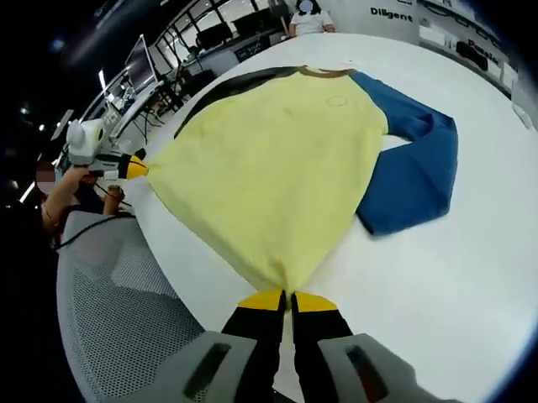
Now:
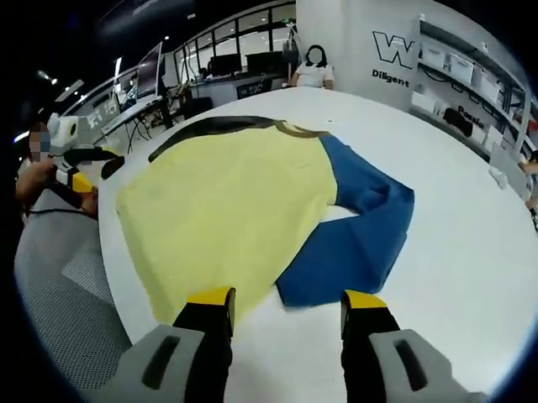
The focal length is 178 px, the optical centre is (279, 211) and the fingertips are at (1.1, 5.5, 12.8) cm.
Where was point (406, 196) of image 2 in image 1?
[448, 124]
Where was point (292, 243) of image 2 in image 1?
[361, 174]
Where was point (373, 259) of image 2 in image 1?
[436, 181]
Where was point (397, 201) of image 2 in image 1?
[441, 129]
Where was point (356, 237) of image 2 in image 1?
[416, 162]
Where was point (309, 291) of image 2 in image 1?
[390, 216]
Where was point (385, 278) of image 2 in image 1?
[450, 198]
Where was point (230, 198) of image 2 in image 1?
[281, 146]
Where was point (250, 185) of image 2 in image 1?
[297, 130]
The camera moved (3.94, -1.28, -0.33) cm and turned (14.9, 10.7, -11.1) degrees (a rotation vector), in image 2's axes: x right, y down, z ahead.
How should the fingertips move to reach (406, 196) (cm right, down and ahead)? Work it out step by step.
Match in image 1: (448, 124)
Lens distortion: too large to triangulate
Depth ≈ 21.0 cm
Right of the camera ≈ 18.5 cm
Down from the camera ≈ -2.1 cm
Offset = (right, down, depth) − fingertips = (18.5, -2.1, 21.0) − (1.1, 5.5, 12.8) = (17.4, -7.6, 8.2) cm
Between the fingers? no
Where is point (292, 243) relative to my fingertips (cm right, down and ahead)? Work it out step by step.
Match in image 1: (361, 174)
Lens distortion: too large to triangulate
Depth ≈ 18.0 cm
Right of the camera = (x − centre x) × depth ÷ focal length = (292 − 279) × 18.0 ÷ 178 = 1.3 cm
Down from the camera = (y − centre y) × depth ÷ focal length = (243 − 211) × 18.0 ÷ 178 = 3.2 cm
Offset = (right, down, depth) − fingertips = (1.3, 3.2, 18.0) − (1.1, 5.5, 12.8) = (0.2, -2.3, 5.2) cm
Between the fingers? no
